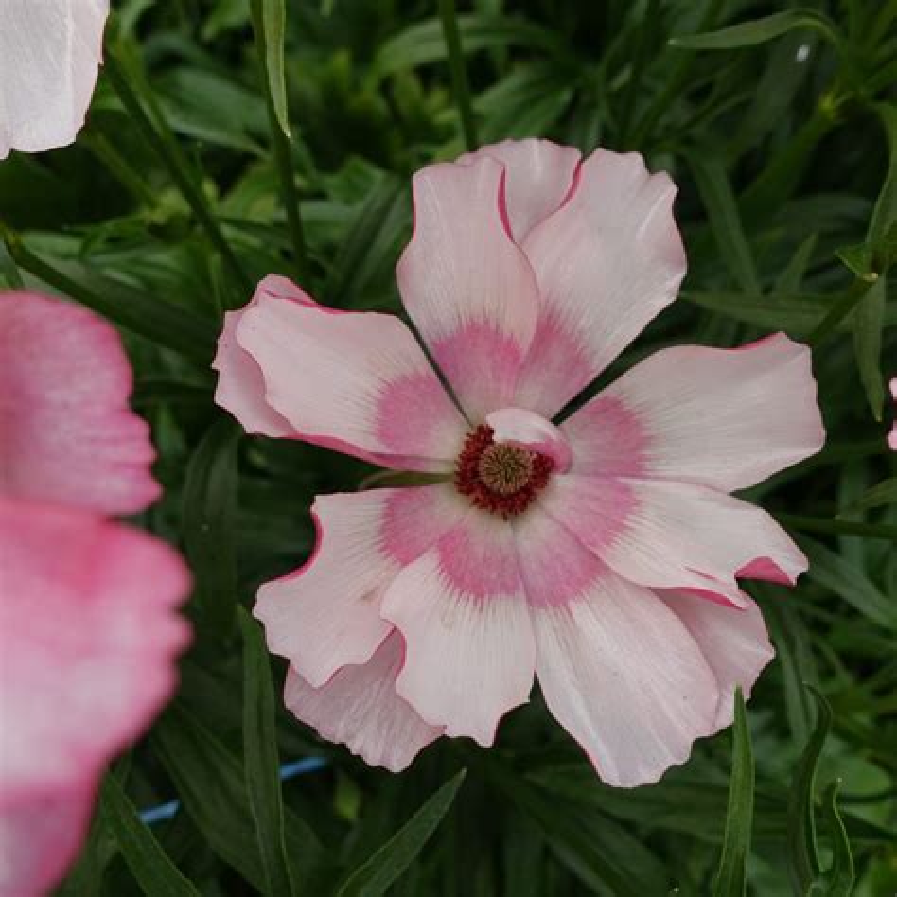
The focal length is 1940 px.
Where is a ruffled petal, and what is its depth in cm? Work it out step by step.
Location: (612, 661)
Edge pixels: (528, 519), (674, 763)
Span in the image = sqrt((674 - 528)^2 + (763 - 519)^2) = 284 px
Actual span: about 3.3 cm
Distance from the camera = focal length * actual span / span in the image = 1940 * 3.3 / 284 = 22.5 cm
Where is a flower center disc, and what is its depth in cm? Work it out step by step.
Location: (500, 474)
Edge pixels: (458, 458), (542, 489)
Span in the image = sqrt((542 - 458)^2 + (489 - 458)^2) = 90 px
Actual span: about 1.1 cm
Distance from the camera = focal length * actual span / span in the image = 1940 * 1.1 / 90 = 23.7 cm
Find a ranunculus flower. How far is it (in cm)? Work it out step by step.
Location: (523, 481)
Edge pixels: (506, 146), (602, 776)
Span in the image = sqrt((602 - 506)^2 + (776 - 146)^2) = 637 px
Actual span: about 7.6 cm
Distance from the camera = focal length * actual span / span in the image = 1940 * 7.6 / 637 = 23.1 cm
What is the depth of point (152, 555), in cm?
14.2
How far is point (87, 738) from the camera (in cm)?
13.8
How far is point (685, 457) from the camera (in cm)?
23.5
